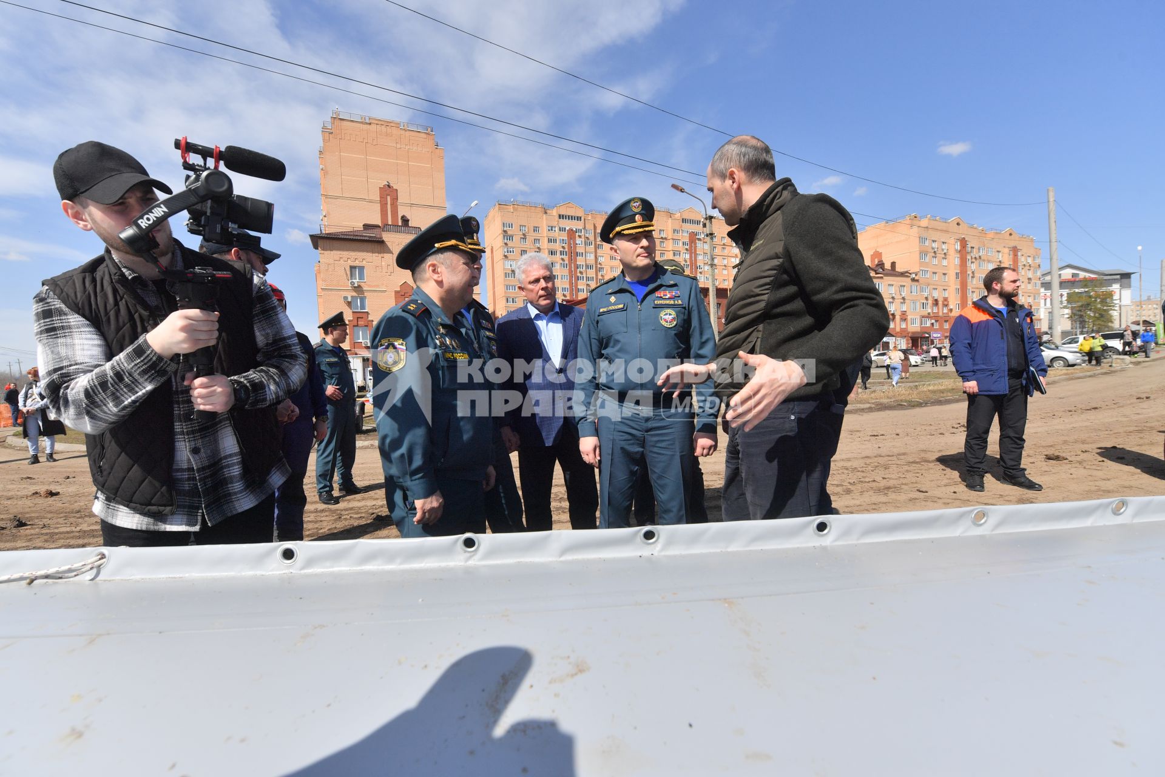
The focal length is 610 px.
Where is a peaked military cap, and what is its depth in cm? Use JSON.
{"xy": [435, 243], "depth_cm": 196.3}
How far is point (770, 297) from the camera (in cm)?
150.0
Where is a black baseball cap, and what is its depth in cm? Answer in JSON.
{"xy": [99, 172], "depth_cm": 130.8}
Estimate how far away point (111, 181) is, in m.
1.303
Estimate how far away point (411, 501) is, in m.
1.831
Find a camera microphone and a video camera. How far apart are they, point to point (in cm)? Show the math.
Camera microphone: at (236, 159), depth ≈ 136.4 cm
Video camera: at (206, 224), depth ≈ 125.5 cm
Gap across the image ≈ 17.2 cm
Depth gap = 136.4 − 125.5 = 10.9 cm
Distance = √(gap across the image² + depth gap²) = √(17.2² + 10.9²) = 20.4 cm
